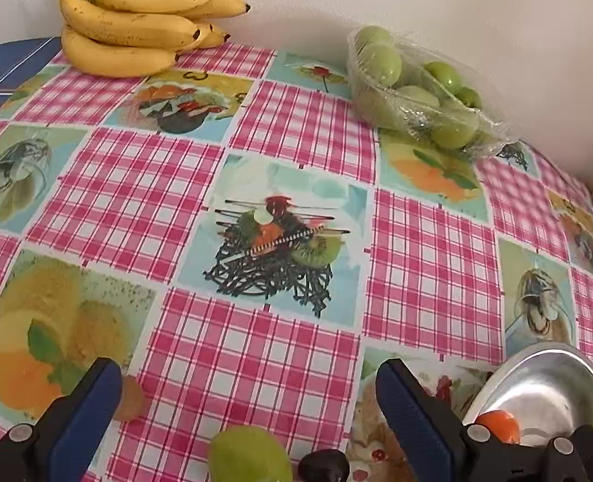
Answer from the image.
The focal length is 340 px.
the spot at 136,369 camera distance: 0.168 meters
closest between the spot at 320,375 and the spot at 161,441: the spot at 161,441
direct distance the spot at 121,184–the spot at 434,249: 0.245 meters
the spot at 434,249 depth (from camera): 0.253 meters
